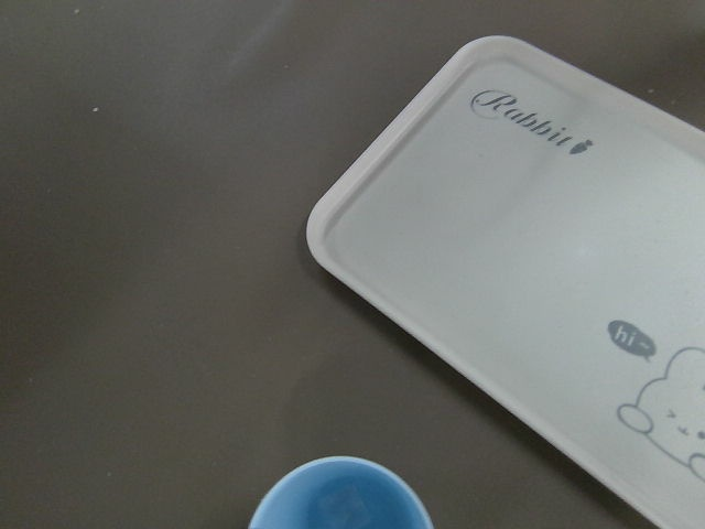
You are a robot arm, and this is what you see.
Query: Compute the depth of the spot at pixel (640,277) in camera coordinates.
Result: 32.0 cm
Query: Give me the direct distance from the spot at pixel (24,386) to the spot at pixel (545,185).
Result: 37.9 cm
Query: From the camera's point of view, is the spot at pixel (646,308) or the spot at pixel (598,129) farther away?
Result: the spot at pixel (598,129)
Query: Can you estimate how far the spot at pixel (646,308) is from the spot at pixel (640,277)?
Result: 2.0 cm
Query: Depth to the spot at pixel (545,185), please.
Result: 35.1 cm
Query: What's the depth to the spot at pixel (76,347)?
Result: 34.8 cm
